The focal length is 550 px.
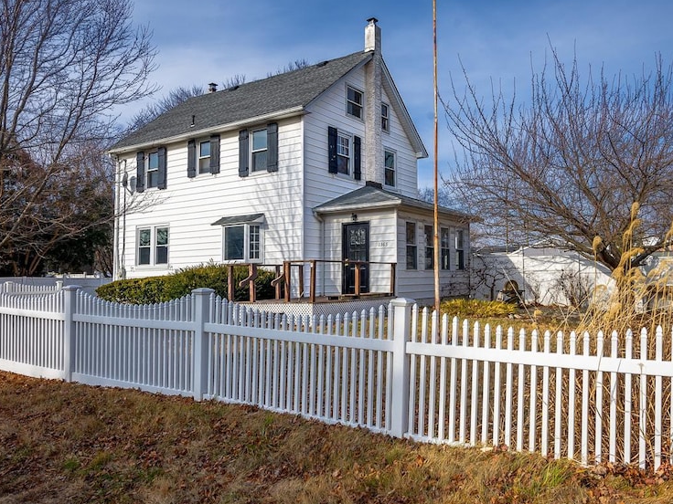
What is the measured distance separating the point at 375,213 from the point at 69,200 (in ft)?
23.3

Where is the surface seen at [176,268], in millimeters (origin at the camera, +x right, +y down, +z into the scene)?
(-4720, 492, 16227)

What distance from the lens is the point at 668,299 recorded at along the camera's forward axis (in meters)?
4.38

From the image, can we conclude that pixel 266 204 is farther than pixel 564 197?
Yes

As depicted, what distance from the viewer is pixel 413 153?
62.2 ft

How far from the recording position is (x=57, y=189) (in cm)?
1009

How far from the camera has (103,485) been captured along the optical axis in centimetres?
411

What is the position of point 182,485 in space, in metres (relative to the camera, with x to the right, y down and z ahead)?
(-1.13, 1.70, 4.03)

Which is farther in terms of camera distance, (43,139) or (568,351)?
(43,139)

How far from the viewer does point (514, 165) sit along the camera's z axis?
9611mm

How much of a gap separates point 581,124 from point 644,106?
0.99 metres

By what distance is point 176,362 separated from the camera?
625 centimetres

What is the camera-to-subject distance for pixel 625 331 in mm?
4220

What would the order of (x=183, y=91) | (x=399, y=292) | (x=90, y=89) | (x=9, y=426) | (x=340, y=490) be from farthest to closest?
(x=183, y=91), (x=399, y=292), (x=90, y=89), (x=9, y=426), (x=340, y=490)

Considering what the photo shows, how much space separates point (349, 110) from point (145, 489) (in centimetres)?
1343

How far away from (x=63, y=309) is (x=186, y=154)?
385 inches

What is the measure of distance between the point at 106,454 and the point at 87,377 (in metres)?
2.71

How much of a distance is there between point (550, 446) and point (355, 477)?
1489mm

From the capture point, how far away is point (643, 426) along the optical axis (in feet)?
12.2

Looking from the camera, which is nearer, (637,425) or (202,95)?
(637,425)

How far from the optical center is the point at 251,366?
5718 millimetres

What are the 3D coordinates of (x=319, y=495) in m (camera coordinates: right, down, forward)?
(-0.11, 1.64, 3.70)

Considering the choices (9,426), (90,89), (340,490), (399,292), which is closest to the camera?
(340,490)
